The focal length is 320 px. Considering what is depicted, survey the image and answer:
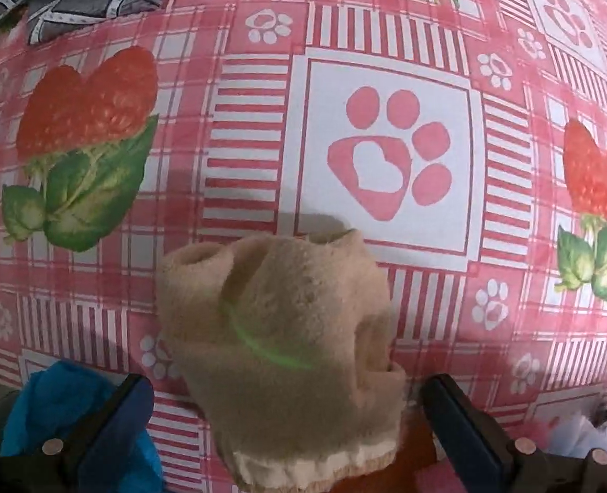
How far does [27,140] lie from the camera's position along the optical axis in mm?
99

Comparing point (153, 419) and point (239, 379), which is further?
point (153, 419)

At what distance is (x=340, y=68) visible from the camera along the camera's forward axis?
0.337 feet

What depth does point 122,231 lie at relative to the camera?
10.1 cm

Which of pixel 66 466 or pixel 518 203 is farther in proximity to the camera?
pixel 518 203

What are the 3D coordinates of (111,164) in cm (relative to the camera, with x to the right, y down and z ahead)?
(-6.9, -3.2, 10.1)

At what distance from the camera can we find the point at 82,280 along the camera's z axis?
102 mm

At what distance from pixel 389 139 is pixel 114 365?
0.130 m

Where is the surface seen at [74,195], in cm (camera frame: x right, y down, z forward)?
(-8.7, -2.2, 10.0)

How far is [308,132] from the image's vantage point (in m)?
0.103

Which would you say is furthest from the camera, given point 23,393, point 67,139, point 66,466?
point 67,139

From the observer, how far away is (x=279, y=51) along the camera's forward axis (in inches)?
4.02

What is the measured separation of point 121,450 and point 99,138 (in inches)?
4.30

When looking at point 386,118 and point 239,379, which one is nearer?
point 239,379

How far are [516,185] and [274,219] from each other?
94mm

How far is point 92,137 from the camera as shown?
0.100m

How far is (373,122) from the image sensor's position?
0.338 ft

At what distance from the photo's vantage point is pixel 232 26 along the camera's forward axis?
101mm

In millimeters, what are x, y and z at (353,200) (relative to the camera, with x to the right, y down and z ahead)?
(16, -15, 103)

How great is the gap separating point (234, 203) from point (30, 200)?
92 mm

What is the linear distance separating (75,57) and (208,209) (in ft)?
0.337

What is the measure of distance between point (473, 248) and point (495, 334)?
35 mm

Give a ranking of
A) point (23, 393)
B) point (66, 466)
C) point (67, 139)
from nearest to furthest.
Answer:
1. point (66, 466)
2. point (23, 393)
3. point (67, 139)
